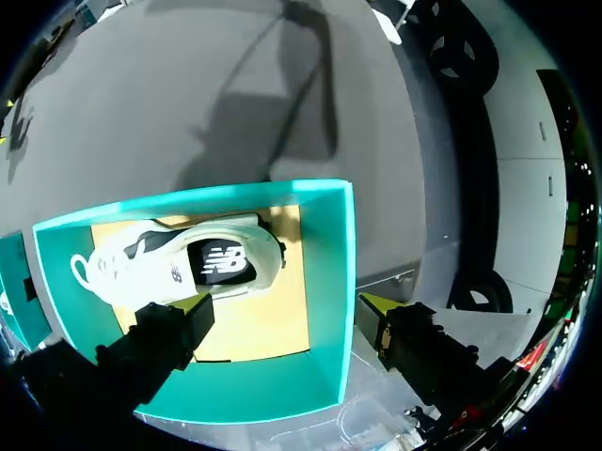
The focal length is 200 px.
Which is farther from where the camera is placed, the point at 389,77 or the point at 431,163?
the point at 431,163

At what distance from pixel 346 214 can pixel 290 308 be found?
207mm

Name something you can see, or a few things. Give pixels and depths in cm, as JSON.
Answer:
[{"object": "shoe", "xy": [178, 263], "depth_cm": 16.0}]

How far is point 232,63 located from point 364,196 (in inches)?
12.61

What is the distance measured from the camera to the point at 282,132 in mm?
273

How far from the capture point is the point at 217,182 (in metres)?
0.260

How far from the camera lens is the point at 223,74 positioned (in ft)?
0.780

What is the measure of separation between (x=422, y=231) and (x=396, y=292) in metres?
0.143

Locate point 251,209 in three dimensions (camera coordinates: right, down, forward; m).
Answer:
(-0.056, -0.020, 0.267)

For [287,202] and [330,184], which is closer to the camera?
[330,184]

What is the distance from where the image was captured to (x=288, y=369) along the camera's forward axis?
10.53 inches

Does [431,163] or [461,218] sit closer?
[431,163]

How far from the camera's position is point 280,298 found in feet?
0.964

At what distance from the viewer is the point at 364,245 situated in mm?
327

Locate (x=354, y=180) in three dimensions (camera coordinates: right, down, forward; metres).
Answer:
(0.100, -0.070, 0.309)

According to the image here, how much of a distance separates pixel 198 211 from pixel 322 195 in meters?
0.145

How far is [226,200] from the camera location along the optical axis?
15.5 cm

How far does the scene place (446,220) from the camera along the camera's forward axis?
4.650ft
